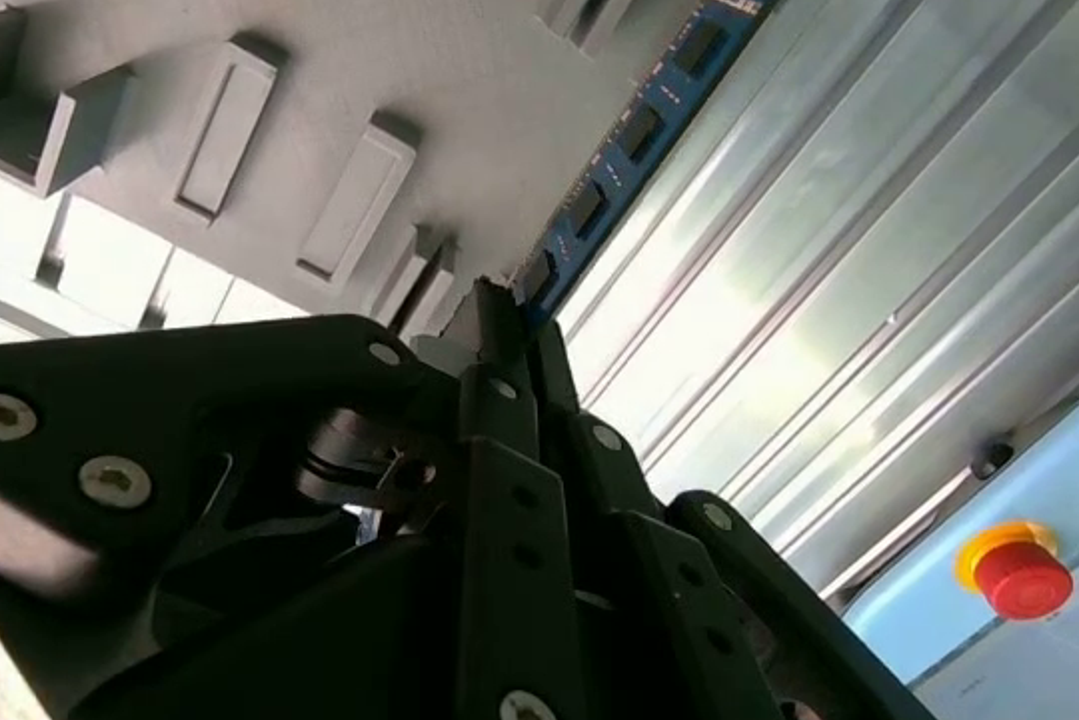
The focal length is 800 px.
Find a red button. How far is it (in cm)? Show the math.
Pixel: (1022, 581)
Endpoints: (994, 609), (1049, 554)
Size in the image = √((1049 − 994)² + (609 − 554)²) = 78 px
Physical size ≈ 2.8 cm
Depth = focal length × physical size ÷ size in the image = 800 × 2.8 ÷ 78 = 28.7 cm
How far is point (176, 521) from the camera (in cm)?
7.4
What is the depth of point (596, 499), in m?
0.114
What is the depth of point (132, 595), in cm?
7.3
